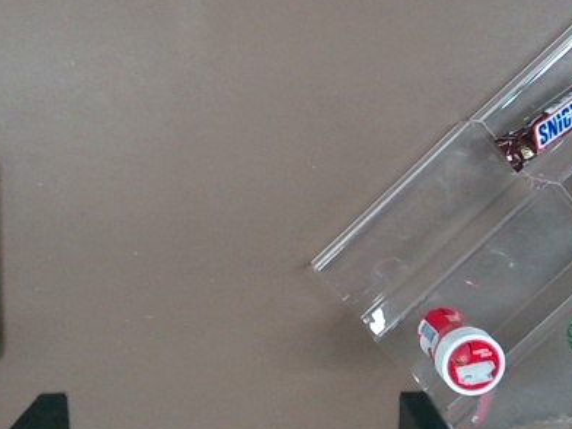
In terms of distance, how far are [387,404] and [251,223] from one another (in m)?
0.250

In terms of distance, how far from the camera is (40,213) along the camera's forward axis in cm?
60.9

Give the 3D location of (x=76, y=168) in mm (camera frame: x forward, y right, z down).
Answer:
(605, -221, -49)

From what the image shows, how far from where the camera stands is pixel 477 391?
0.451m

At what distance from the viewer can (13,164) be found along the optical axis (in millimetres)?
603

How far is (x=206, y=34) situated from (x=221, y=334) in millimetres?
319

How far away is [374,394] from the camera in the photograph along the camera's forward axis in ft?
2.099

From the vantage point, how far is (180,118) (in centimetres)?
60.1

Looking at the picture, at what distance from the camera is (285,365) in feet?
2.075

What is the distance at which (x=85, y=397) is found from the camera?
2.084ft

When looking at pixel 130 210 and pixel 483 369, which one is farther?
pixel 130 210

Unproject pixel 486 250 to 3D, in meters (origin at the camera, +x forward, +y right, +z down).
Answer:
(0.617, 0.212, 0.038)

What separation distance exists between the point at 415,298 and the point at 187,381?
262 millimetres

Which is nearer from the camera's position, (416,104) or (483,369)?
(483,369)

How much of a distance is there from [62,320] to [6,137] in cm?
20.2

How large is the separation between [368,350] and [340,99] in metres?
0.271

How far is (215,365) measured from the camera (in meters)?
0.632

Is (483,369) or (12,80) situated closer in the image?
(483,369)

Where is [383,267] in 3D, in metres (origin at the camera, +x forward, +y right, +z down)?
(0.621, 0.103, 0.057)

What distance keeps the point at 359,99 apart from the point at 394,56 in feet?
0.189

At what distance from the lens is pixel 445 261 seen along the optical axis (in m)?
0.618
